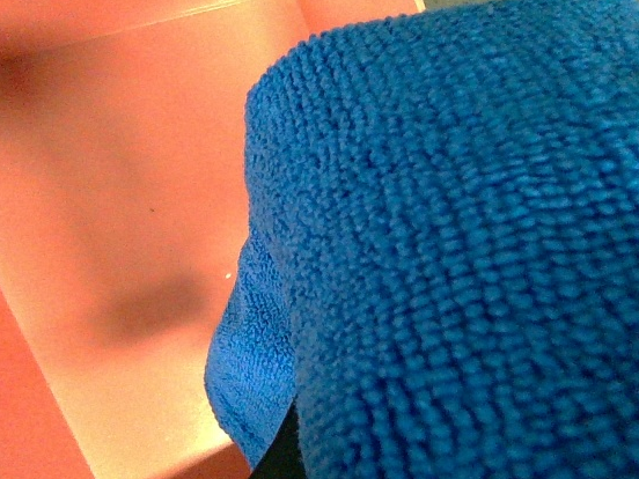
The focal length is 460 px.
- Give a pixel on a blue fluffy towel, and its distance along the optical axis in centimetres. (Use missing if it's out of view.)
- (462, 250), 6.0 centimeters
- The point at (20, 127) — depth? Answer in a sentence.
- The z-distance from the camera to the point at (20, 127) is 23.5 centimeters.
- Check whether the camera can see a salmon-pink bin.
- yes
